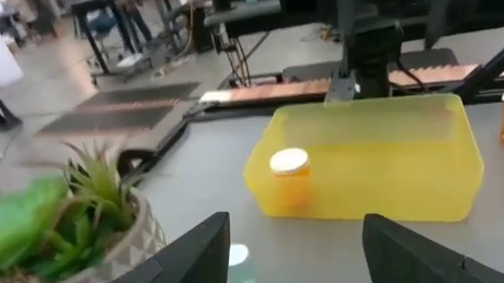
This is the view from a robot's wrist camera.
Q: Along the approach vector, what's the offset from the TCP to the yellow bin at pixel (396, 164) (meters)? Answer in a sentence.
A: The forward offset of the yellow bin at pixel (396, 164) from the gripper's fingertips along the approach axis is 0.342 m.
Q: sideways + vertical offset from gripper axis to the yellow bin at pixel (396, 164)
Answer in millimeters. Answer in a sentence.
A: To center the yellow bin at pixel (396, 164) on the tool axis, the gripper moves 162 mm to the right and 101 mm down.
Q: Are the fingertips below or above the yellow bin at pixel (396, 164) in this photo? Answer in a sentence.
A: The fingertips appear below the yellow bin at pixel (396, 164) in the photo.
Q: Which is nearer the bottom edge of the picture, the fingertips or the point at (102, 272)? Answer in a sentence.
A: The point at (102, 272) is nearer the bottom of the picture than the fingertips.
